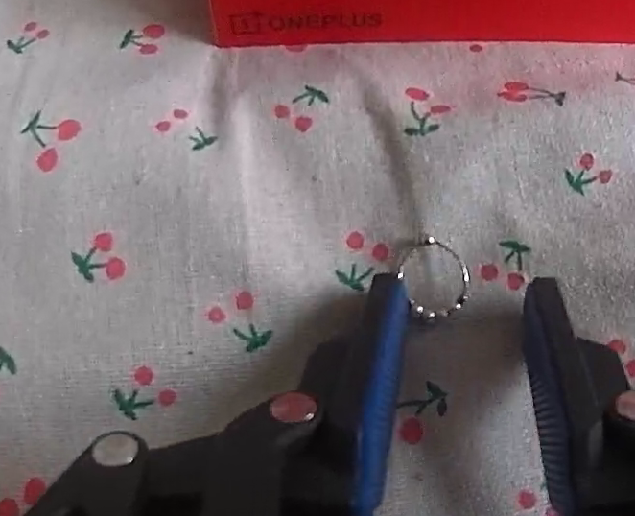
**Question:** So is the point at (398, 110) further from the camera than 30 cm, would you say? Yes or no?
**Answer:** No.

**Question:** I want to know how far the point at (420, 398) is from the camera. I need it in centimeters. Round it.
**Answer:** 11 cm.

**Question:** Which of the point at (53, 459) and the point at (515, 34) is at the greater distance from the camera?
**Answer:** The point at (515, 34).

